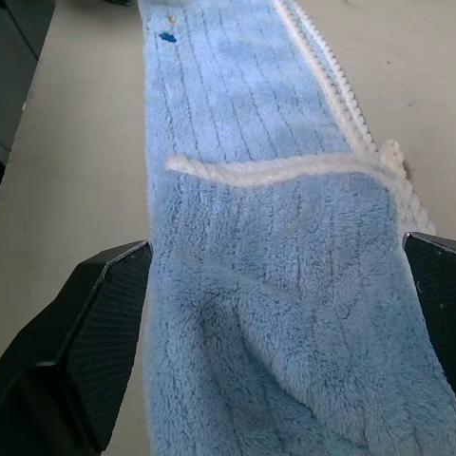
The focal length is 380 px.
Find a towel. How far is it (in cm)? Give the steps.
Pixel: (269, 248)
Edge pixels: (151, 230), (434, 226)
Apparent size = sqrt((434 - 151)**2 + (230 - 226)**2) = 283 px
Physical size ~ 11.4 cm
Depth = focal length * physical size / apparent size = 380 * 11.4 / 283 = 15.3 cm
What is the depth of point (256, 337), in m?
0.111
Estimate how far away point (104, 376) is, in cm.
6.9
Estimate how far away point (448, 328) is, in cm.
8.2
